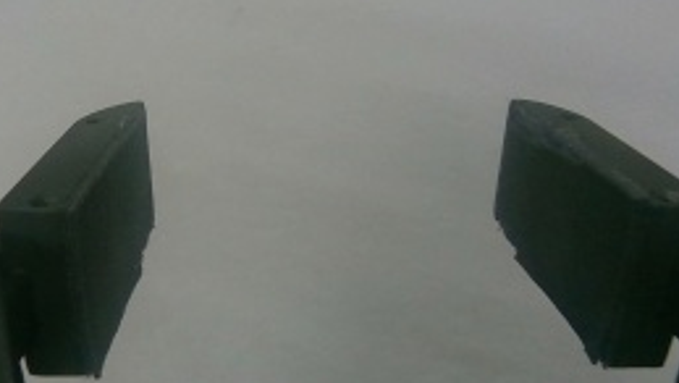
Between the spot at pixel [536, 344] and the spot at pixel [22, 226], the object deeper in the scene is the spot at pixel [536, 344].
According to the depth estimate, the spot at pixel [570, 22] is 180 millimetres from the camera.
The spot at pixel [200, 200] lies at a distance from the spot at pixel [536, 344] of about 92 millimetres.
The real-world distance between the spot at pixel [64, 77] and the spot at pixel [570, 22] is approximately 161 millimetres.
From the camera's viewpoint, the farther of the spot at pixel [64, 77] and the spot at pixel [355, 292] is the spot at pixel [64, 77].
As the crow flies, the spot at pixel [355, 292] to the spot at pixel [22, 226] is 92 millimetres.
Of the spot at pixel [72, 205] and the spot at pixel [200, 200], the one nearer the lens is the spot at pixel [72, 205].
